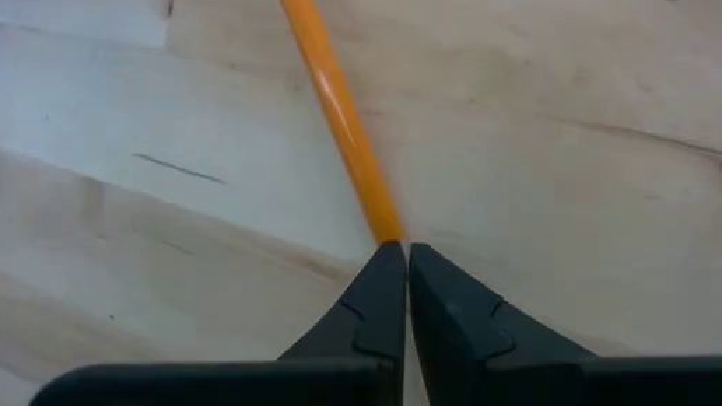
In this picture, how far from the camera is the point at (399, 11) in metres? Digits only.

0.112

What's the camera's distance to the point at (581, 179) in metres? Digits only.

0.095

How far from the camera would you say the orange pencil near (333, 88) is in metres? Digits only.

0.111

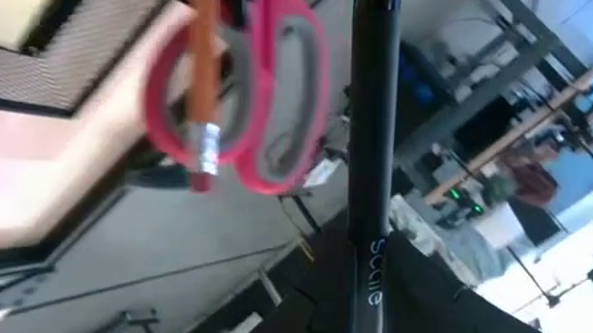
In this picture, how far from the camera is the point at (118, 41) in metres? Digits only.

0.280

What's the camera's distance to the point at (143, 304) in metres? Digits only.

3.168

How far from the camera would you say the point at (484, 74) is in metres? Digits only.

2.690

